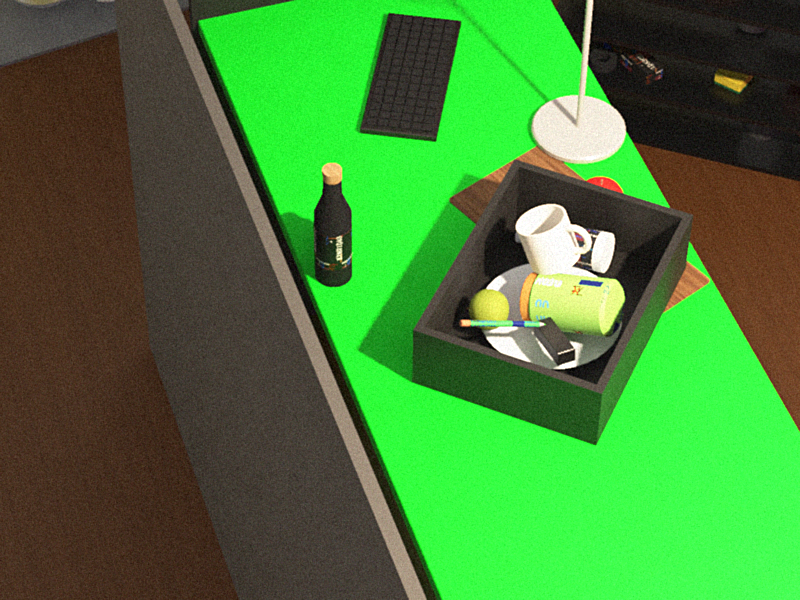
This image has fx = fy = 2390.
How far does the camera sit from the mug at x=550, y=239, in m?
3.63 metres
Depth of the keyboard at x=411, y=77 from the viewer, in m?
4.09 metres
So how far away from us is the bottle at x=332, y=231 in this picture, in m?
3.69 metres
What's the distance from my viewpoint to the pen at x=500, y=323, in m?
3.59 metres
